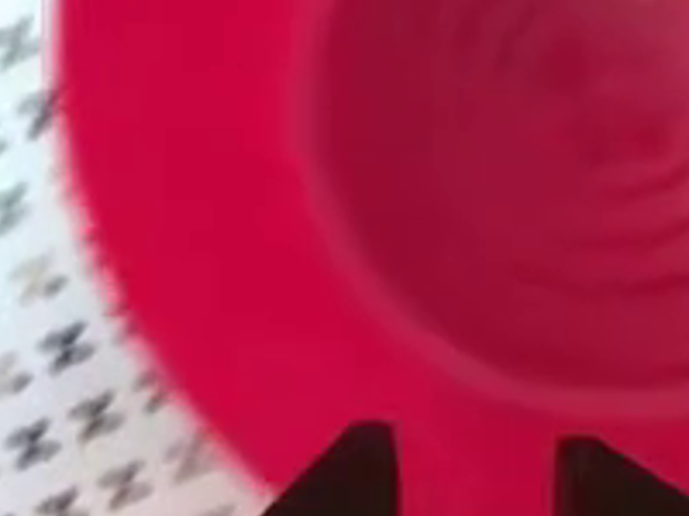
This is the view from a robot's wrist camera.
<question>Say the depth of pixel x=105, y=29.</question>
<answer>12.2 centimetres.</answer>
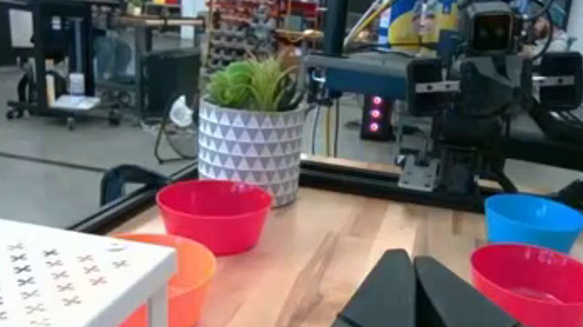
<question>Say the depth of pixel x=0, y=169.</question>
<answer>285.6 centimetres.</answer>
